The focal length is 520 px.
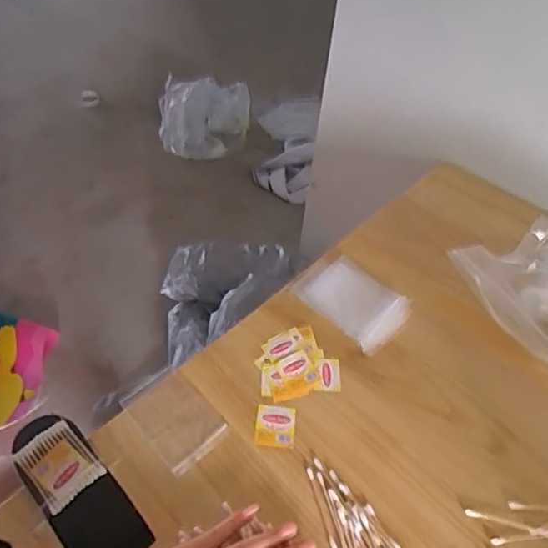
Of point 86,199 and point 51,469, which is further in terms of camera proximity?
point 86,199

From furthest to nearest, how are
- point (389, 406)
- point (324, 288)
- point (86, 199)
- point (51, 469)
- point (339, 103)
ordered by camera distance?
point (86, 199) > point (339, 103) > point (324, 288) > point (389, 406) > point (51, 469)

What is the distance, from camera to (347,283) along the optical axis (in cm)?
65.2

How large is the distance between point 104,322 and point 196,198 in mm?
546

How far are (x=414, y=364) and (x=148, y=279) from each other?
2.736ft

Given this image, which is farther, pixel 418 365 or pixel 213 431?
pixel 418 365

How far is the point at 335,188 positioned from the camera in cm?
106.7

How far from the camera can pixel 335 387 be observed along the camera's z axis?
578mm

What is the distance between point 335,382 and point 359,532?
150mm

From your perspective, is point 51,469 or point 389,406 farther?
point 389,406

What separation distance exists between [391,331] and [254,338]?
6.30 inches

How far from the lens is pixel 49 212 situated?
1451 millimetres

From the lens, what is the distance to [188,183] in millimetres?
1616

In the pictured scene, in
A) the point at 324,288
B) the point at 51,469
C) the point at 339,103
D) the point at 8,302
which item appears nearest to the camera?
the point at 51,469

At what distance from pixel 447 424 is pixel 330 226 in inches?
23.75

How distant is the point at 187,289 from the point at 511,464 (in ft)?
2.592

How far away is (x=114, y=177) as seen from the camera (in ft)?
5.198

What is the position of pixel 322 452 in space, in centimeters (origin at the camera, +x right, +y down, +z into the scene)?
(4.7, 17.5, 52.8)

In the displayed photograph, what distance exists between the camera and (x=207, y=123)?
65.40 inches

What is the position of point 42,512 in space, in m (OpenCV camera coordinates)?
(-0.209, 0.214, 0.476)

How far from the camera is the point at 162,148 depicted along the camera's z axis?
1648 mm

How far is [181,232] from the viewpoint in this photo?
60.26 inches

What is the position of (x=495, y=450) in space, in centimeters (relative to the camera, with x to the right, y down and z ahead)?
(21.8, 17.4, 53.9)
